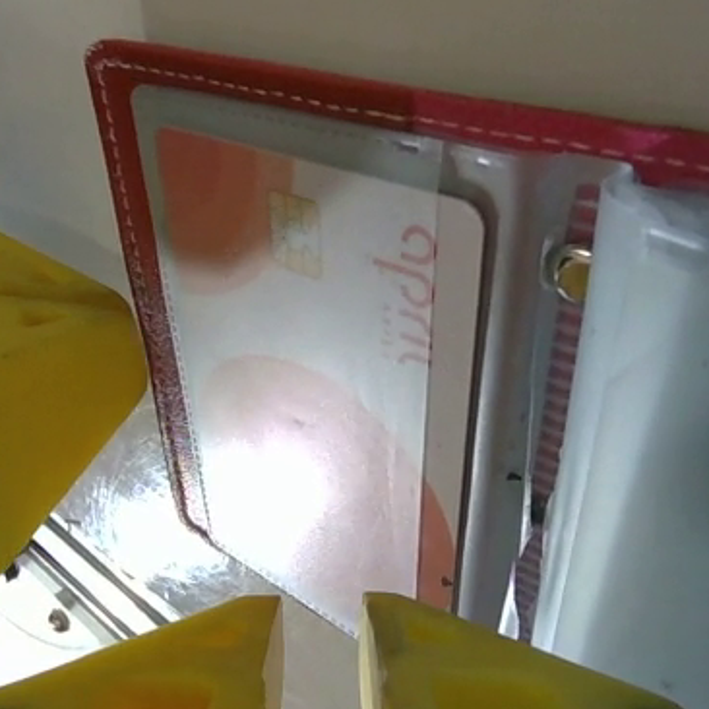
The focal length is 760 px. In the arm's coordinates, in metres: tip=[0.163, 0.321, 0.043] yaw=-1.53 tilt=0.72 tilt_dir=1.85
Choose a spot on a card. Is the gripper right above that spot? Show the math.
Card: pixel (316, 400)
Spot straight below the gripper: (437, 517)
Error right in the image ≈ -0.022 m
Error up in the image ≈ 0.010 m
Image right, in the arm's axes = (cos(yaw), sin(yaw)) = (cos(-1.53), sin(-1.53)) = (0.041, -0.999)
Image up, in the arm's axes = (-sin(yaw), cos(yaw)) = (0.999, 0.041)
Move = error right * image right + error up * image up = -0.022 * (0.041, -0.999) + 0.010 * (0.999, 0.041) = (0.009, 0.022) m
New position = tip + move = (0.163, 0.321) + (0.009, 0.022) = (0.172, 0.343) m
Length of the move = sqrt(0.009^2 + 0.022^2) = 0.024 m
Lined up (within 0.02 m)? 0.024 >= 0.02, so no
